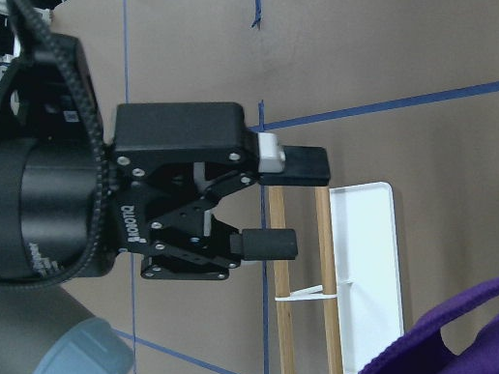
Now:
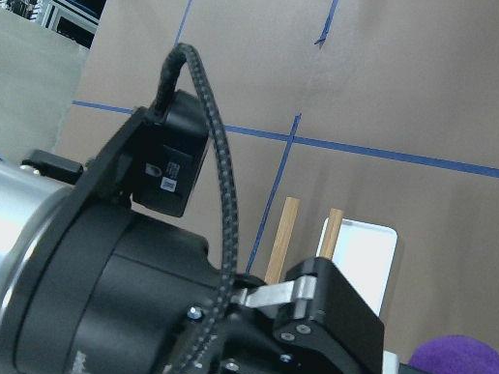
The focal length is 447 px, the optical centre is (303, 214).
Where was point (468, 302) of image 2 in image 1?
[479, 229]
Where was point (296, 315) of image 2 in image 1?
moved
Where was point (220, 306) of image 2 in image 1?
moved
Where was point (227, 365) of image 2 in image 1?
moved
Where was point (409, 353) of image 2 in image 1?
[439, 296]
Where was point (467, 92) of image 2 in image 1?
[412, 21]
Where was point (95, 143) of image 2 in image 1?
hidden
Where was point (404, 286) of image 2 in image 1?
[414, 234]
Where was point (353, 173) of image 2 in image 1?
[330, 140]
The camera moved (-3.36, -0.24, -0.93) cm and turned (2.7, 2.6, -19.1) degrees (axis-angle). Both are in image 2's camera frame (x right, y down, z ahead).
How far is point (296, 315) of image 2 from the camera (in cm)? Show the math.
In image 1: it moved, so can't triangulate
Estimated depth ≈ 16.5 cm
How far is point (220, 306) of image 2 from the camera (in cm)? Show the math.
In image 1: it moved, so can't triangulate
Estimated depth ≈ 16.9 cm
